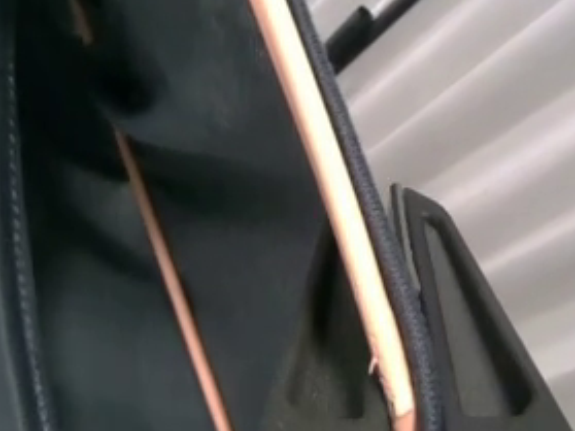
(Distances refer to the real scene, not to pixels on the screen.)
**Question:** Point 427,21 is how far from point 429,157? A rough figure will do.
**Answer:** 1 foot

**Question:** depth from camera for point 427,21
A rough figure will do.
**Answer:** 5 feet

**Question:** Please compare point 532,322 and point 458,194 and say which is nearer to the camera.
**Answer:** Point 532,322

**Question:** From where this photo was taken, how far away is point 429,157? A rough figure will do.
**Answer:** 5 feet

**Question:** Which is more close to camera, point 456,34 or point 569,267?
**Answer:** Point 569,267

**Question:** Estimate the distance that separates point 569,267 and point 456,34. A rough figure will do.
**Answer:** 2 feet

**Question:** Estimate the distance from the camera to point 452,180. A rough figure will do.
**Answer:** 5 feet

**Question:** Using depth, how far is point 532,322 from point 458,194? A rough figure will do.
**Answer:** 1 foot

